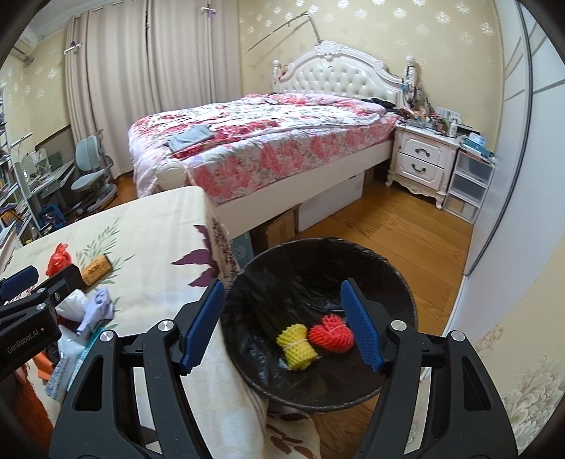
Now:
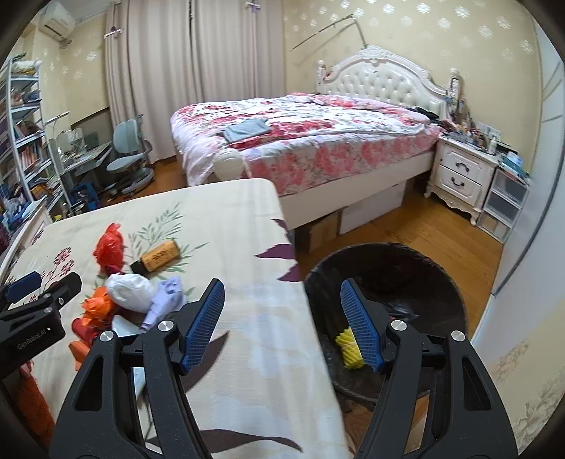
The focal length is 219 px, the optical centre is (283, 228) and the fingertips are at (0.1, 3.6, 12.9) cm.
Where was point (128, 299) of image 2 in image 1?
[65, 310]
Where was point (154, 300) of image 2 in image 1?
[86, 309]
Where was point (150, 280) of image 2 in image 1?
[88, 292]
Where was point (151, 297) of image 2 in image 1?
[84, 307]
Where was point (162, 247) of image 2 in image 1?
[96, 262]
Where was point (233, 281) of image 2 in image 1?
[150, 289]
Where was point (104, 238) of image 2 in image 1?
[52, 258]
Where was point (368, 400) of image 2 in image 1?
[291, 404]
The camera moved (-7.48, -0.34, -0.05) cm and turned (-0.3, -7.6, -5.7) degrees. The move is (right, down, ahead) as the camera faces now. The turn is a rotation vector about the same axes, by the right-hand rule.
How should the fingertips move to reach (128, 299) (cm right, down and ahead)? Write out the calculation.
Same point in image 1: (65, 310)
Lens distortion: too large to triangulate
Depth by eye ≈ 15.7 cm
Right of the camera ≈ -14.4 cm
Down from the camera ≈ 6.6 cm
Offset = (right, down, depth) - fingertips = (-14.4, 6.6, 15.7) - (0.1, 3.6, 12.9) = (-14.5, 3.0, 2.8) cm
Between the fingers? no
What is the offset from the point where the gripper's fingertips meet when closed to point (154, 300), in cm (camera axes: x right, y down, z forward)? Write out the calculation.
Same point in image 1: (86, 309)
Lens distortion: too large to triangulate
Depth by eye ≈ 18.0 cm
Right of the camera ≈ -12.7 cm
Down from the camera ≈ 7.1 cm
Offset = (right, down, depth) - fingertips = (-12.7, 7.1, 18.0) - (0.1, 3.6, 12.9) = (-12.8, 3.5, 5.1) cm
Between the fingers? no
